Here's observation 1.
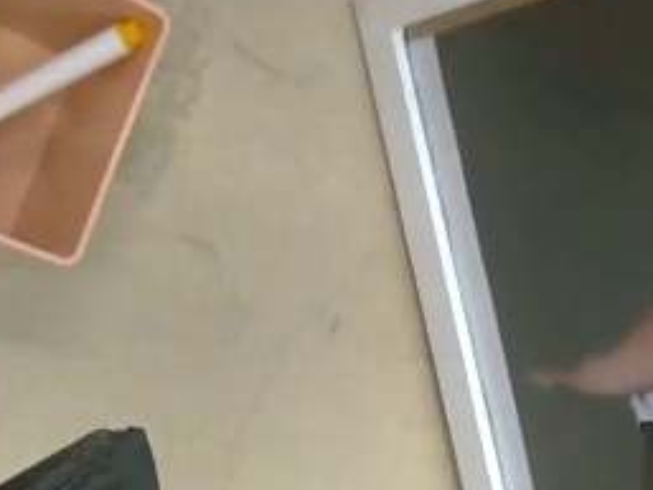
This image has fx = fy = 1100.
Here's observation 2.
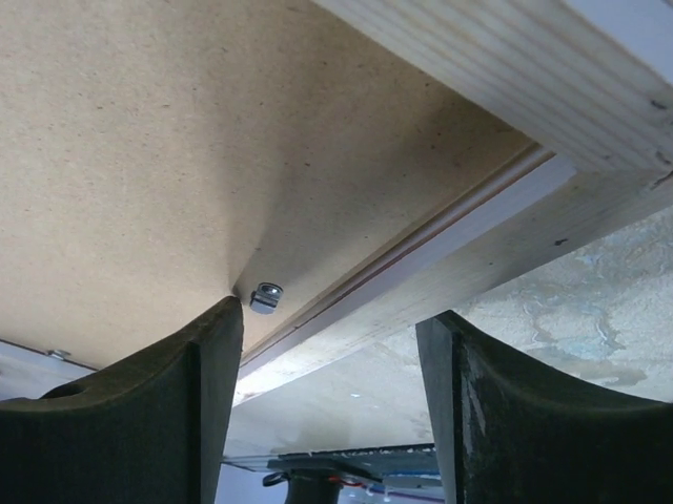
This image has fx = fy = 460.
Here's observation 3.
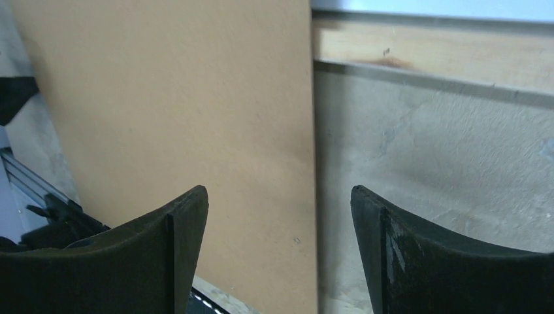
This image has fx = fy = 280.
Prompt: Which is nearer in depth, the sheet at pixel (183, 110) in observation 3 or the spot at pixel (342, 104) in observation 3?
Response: the spot at pixel (342, 104) in observation 3

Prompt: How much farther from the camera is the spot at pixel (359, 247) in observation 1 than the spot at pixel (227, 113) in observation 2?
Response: 398 millimetres

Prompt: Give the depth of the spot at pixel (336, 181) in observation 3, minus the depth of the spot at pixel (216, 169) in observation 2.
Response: 86 millimetres

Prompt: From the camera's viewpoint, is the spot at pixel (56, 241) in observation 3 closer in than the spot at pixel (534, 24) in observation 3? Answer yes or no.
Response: no

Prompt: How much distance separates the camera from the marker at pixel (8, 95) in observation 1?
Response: 358 millimetres

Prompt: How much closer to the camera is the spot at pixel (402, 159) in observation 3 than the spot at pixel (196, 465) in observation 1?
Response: 286 millimetres

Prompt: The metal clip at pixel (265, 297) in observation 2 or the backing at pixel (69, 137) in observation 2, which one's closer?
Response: the backing

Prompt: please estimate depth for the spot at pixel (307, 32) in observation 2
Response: 65 millimetres

